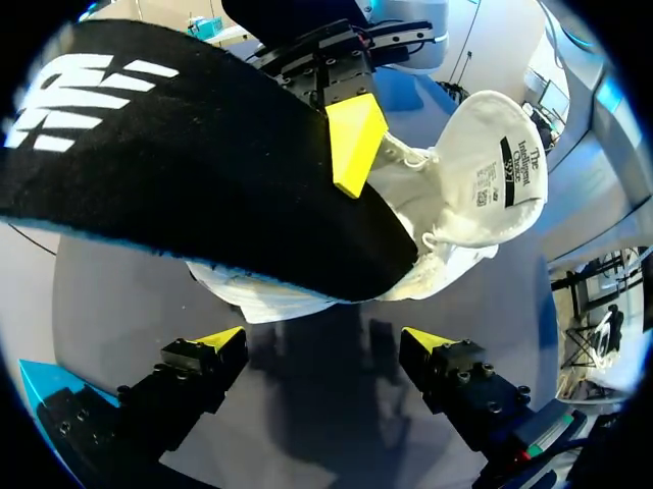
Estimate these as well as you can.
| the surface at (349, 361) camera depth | 6.7 in. |
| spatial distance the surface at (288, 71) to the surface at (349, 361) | 8.6 in. |
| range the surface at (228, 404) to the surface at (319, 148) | 8.6 in. |
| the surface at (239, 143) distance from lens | 1.7 in. |
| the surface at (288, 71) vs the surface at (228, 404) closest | The surface at (288, 71). |
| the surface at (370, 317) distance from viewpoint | 7.2 in. |
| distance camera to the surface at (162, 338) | 6.6 in. |
